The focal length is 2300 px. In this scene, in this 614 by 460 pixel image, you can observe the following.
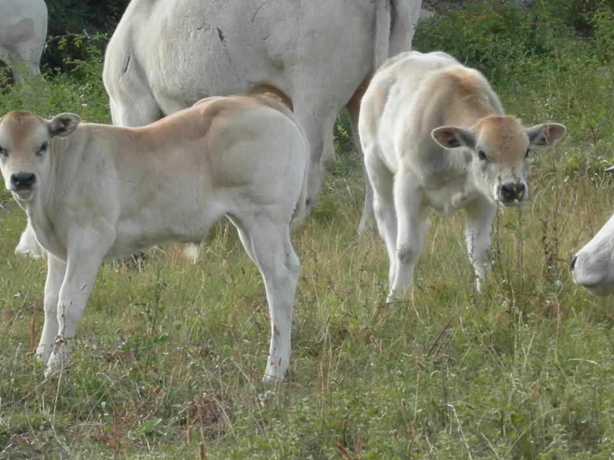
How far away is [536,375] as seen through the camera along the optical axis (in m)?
10.7

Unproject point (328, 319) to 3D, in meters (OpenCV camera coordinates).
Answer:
(0.12, 0.51, 13.05)

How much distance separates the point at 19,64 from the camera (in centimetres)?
2924

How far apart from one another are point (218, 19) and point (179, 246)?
115 inches

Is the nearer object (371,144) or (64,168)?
(64,168)

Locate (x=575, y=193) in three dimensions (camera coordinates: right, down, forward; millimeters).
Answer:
(2113, -285, 18076)

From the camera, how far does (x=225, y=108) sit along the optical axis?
13630 millimetres

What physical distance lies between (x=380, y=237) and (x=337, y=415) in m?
8.57

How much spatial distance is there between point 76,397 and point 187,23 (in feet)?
31.2

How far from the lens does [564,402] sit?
9878 mm

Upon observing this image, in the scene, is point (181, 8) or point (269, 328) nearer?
point (269, 328)

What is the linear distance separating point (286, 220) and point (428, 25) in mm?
19390

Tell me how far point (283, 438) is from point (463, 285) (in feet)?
16.1

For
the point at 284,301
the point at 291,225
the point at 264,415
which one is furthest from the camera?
the point at 291,225

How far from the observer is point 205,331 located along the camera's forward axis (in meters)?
13.3

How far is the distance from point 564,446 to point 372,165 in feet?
26.3

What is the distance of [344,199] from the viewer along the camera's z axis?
21546 mm

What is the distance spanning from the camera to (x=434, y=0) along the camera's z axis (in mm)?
38918

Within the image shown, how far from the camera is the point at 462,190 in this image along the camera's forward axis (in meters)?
14.8

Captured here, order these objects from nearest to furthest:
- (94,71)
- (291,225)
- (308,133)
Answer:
(291,225), (308,133), (94,71)

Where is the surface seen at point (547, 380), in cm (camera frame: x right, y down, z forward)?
(107, 67, 1020)

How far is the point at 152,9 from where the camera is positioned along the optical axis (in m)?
21.5

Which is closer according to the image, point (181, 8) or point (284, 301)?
point (284, 301)
